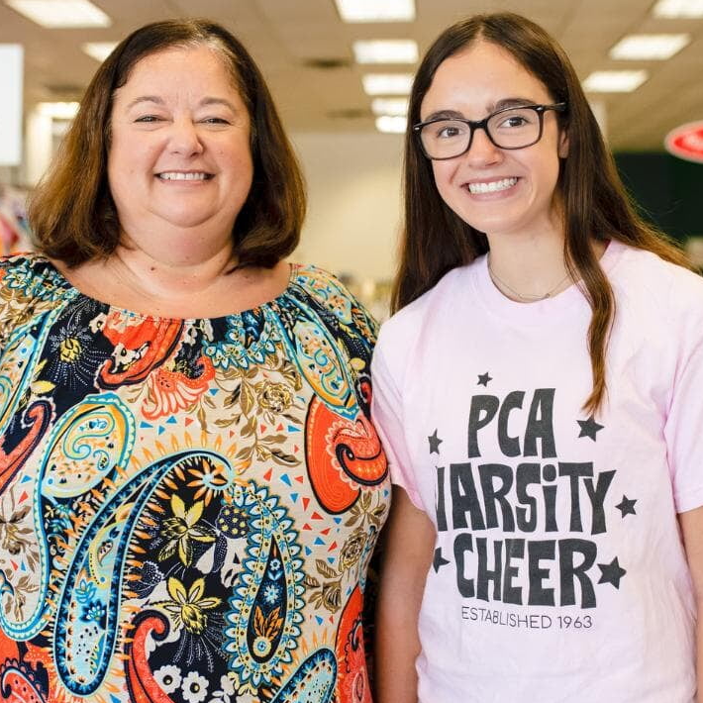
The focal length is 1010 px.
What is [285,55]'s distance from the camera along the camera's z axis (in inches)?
355

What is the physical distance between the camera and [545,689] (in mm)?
1194

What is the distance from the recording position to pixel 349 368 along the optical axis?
4.67 feet

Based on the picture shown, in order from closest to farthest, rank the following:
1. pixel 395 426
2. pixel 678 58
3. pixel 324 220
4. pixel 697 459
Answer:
pixel 697 459
pixel 395 426
pixel 678 58
pixel 324 220

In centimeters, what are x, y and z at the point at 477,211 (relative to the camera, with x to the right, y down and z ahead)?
(16, -18, 128)

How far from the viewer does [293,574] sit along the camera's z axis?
1260mm

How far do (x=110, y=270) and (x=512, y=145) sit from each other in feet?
1.86

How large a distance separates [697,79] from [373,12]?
4.29 metres

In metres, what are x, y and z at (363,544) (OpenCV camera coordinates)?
(0.02, 0.26, 1.35)

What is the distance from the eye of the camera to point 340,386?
1.39 metres

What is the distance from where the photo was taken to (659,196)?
16.5m

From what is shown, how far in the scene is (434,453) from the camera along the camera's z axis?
4.26ft

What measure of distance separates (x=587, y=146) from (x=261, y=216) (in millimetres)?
510

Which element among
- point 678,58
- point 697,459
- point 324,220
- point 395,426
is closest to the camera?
point 697,459

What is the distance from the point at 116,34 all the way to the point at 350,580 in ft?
25.2

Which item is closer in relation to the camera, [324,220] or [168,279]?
[168,279]

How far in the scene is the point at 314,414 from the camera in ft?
4.35

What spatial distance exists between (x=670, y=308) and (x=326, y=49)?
8.05 meters

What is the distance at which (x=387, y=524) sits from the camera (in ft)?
4.70

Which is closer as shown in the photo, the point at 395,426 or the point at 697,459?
the point at 697,459

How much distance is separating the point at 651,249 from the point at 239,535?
642 mm

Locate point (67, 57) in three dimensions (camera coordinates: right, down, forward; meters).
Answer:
(-2.53, -2.62, 9.06)

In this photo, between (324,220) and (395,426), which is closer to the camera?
(395,426)
